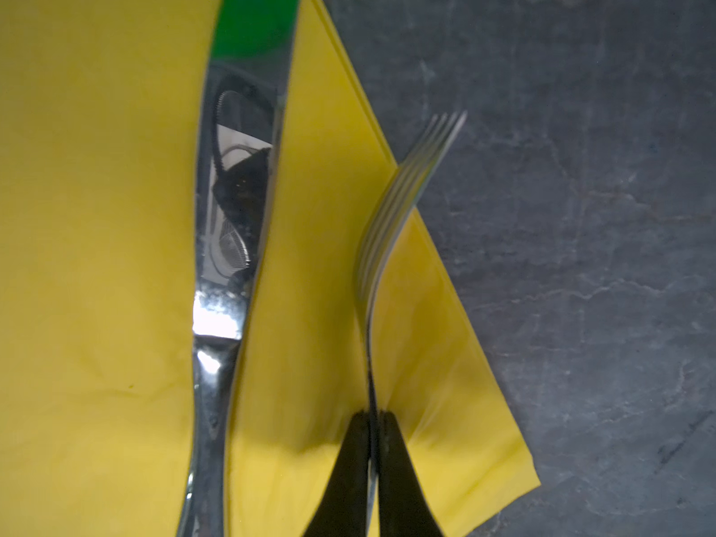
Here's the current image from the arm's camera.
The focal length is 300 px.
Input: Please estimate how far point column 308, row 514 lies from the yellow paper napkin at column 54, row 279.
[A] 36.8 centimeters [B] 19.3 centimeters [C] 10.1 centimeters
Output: [C] 10.1 centimeters
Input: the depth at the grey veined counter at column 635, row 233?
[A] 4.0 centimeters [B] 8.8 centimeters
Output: [B] 8.8 centimeters
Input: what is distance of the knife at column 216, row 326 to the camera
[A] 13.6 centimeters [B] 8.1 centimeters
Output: [B] 8.1 centimeters
